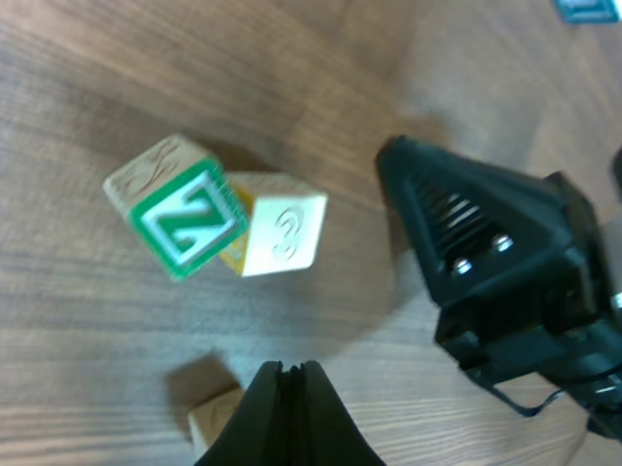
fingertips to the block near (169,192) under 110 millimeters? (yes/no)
Yes.
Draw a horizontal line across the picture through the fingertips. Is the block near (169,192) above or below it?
Above.
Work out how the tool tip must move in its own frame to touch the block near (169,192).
35 millimeters to the left / 30 millimeters up / 41 millimeters forward.
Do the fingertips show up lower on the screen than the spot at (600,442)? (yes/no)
No.
